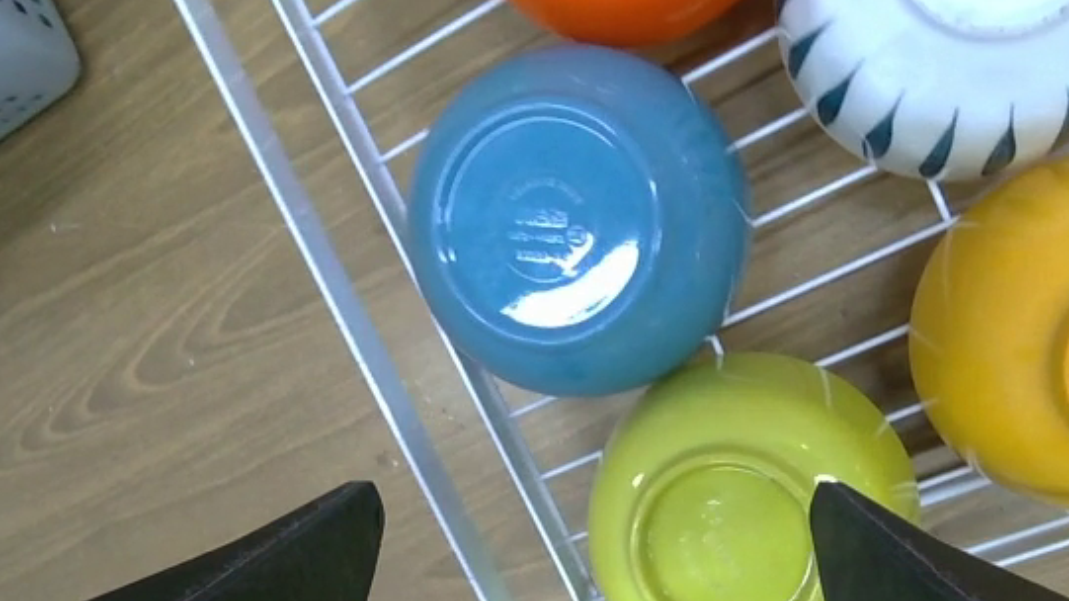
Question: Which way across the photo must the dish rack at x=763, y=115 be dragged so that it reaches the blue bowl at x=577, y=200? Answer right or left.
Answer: left

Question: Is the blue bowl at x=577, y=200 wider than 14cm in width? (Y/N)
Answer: N

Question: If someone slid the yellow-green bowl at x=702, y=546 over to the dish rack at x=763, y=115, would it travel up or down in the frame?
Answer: up

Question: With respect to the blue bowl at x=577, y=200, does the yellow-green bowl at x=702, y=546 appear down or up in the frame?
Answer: down

